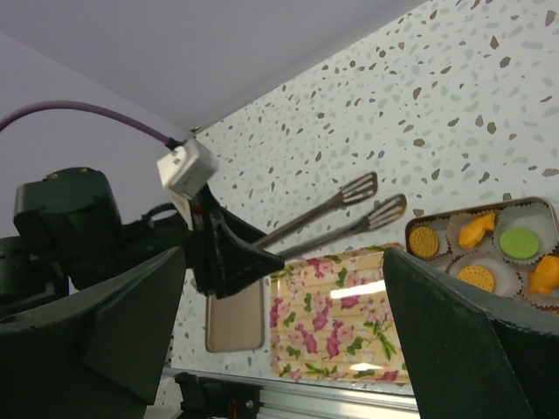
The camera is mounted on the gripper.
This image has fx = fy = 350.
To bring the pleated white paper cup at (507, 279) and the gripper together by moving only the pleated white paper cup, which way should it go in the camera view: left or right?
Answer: Left
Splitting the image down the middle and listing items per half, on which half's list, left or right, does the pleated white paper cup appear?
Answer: Right
